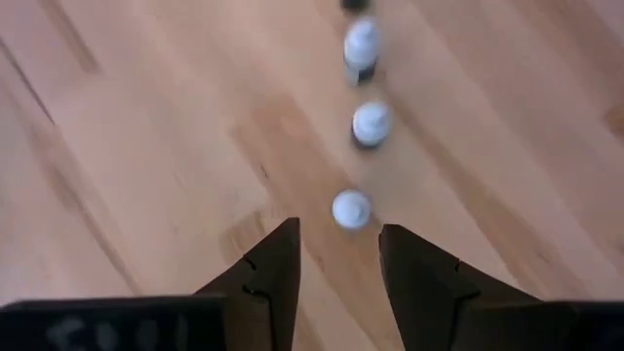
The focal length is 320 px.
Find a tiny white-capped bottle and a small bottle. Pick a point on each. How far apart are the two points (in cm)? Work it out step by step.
Tiny white-capped bottle: pixel (352, 205), depth ~ 14.1 cm
Small bottle: pixel (363, 39), depth ~ 14.5 cm
Difference across the image ~ 7.6 cm
Depth difference = 14.5 - 14.1 = 0.4 cm
Total distance = sqrt(difference across the image**2 + depth difference**2) = sqrt(7.6**2 + 0.4**2) = 7.6 cm
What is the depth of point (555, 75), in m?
0.18
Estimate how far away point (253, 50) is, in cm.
19.0
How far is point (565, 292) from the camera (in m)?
0.17
